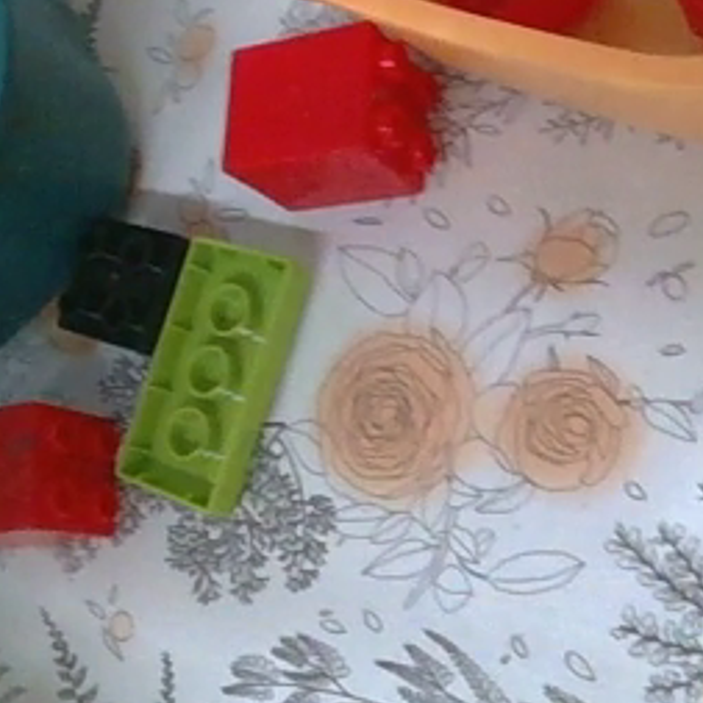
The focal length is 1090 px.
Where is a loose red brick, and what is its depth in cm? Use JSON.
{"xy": [329, 118], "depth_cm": 24.4}
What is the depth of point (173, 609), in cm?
27.0
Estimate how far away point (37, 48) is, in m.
0.269
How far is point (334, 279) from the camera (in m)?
0.270
